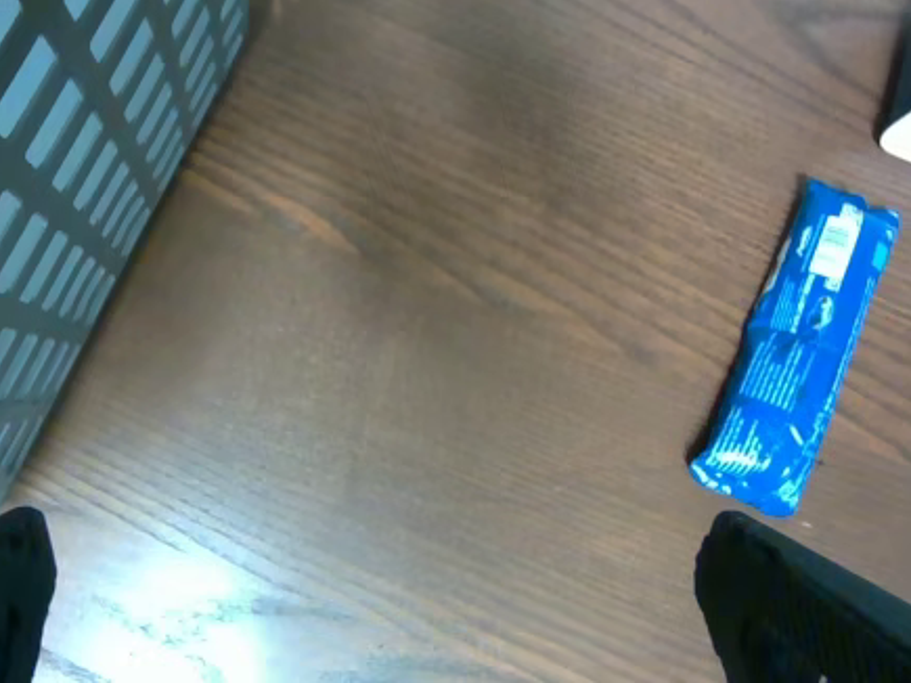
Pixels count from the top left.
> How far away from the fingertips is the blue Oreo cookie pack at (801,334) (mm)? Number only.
364
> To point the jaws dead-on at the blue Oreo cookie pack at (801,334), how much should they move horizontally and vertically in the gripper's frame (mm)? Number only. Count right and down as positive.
(237, 104)
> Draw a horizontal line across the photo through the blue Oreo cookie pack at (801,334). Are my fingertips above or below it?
below
